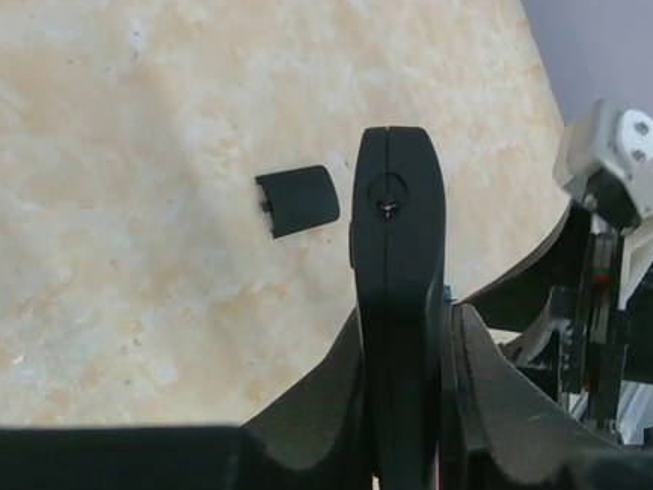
Prompt: Camera distance of point (x=607, y=106)?
[A] 25.5 centimetres [B] 51.8 centimetres
Response: [A] 25.5 centimetres

Prompt: What's the depth to point (x=531, y=62)?
[A] 117.3 centimetres [B] 69.0 centimetres [C] 199.5 centimetres [D] 339.2 centimetres
Response: [B] 69.0 centimetres

Prompt: Point (x=594, y=249) — depth?
[A] 16.9 centimetres [B] 27.8 centimetres
Response: [B] 27.8 centimetres

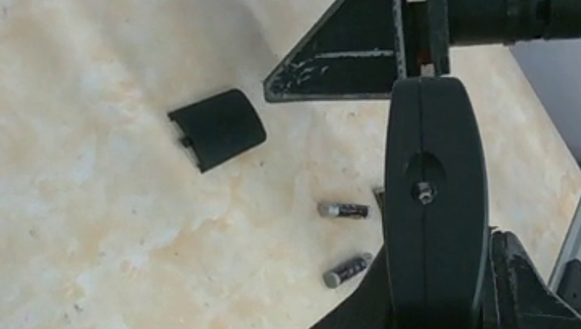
Prompt: Camera distance of point (x=108, y=228)?
[A] 36.7 centimetres [B] 22.2 centimetres
Response: [A] 36.7 centimetres

Prompt: What's the depth to point (x=60, y=178)?
[A] 70.9 centimetres [B] 139.0 centimetres [C] 36.1 centimetres
Response: [C] 36.1 centimetres

Prompt: Point (x=257, y=121) — depth?
[A] 30.1 centimetres [B] 45.0 centimetres [C] 100.7 centimetres [D] 67.3 centimetres
Response: [B] 45.0 centimetres

